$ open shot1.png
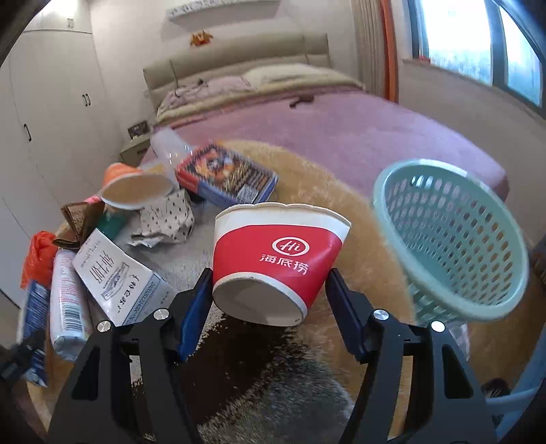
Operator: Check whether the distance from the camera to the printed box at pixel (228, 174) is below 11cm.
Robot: No.
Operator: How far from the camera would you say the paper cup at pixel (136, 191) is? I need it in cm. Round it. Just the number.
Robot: 22
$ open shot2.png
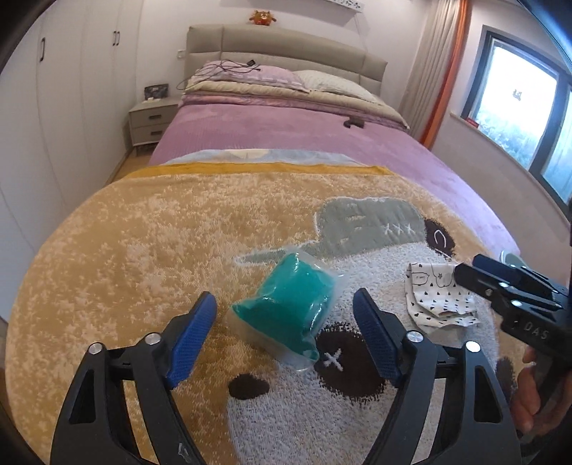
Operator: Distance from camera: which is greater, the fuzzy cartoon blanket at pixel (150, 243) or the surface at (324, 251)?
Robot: surface at (324, 251)
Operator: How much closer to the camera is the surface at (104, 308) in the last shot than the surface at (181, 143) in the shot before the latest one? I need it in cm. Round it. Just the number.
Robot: 15
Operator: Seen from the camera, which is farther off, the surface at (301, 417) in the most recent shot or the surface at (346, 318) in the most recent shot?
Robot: surface at (346, 318) in the most recent shot
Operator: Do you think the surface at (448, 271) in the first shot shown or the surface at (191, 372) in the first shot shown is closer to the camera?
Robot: surface at (191, 372) in the first shot shown
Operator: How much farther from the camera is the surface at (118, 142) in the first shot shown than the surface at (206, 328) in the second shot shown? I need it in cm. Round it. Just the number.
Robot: 157
